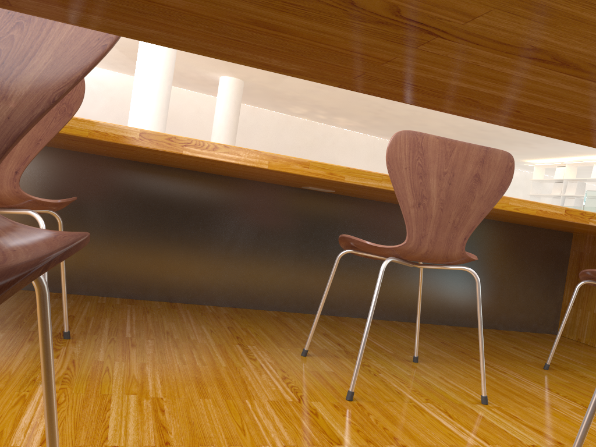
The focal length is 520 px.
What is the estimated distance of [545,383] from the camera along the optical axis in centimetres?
174

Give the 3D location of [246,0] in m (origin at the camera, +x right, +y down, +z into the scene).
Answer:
(-0.03, -0.13, 0.29)

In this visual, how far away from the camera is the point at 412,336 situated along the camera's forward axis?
218 centimetres

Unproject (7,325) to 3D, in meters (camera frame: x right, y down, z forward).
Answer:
(-0.84, 0.29, 1.50)

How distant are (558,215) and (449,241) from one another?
69 cm

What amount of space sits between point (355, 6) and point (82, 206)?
6.40ft

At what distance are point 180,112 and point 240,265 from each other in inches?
339

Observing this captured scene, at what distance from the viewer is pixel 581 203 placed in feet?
34.0

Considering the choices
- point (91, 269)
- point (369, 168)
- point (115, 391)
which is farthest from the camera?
point (369, 168)

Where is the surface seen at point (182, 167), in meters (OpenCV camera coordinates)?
(-0.46, -0.22, 2.07)

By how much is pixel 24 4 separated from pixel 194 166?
1.51 m

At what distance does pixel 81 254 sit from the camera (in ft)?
6.66

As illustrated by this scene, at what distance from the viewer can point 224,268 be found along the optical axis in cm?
221

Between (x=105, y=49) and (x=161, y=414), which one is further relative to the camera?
(x=161, y=414)

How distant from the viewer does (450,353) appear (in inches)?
77.6

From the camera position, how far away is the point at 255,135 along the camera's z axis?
10.7 m

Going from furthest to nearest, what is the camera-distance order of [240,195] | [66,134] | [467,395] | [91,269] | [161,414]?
[240,195]
[91,269]
[467,395]
[66,134]
[161,414]

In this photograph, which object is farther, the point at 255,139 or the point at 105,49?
the point at 255,139

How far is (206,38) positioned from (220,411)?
913 mm

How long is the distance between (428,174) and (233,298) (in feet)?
3.88

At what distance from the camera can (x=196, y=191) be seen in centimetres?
215

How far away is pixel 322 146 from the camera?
11201 mm

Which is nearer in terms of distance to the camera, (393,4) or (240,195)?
(393,4)
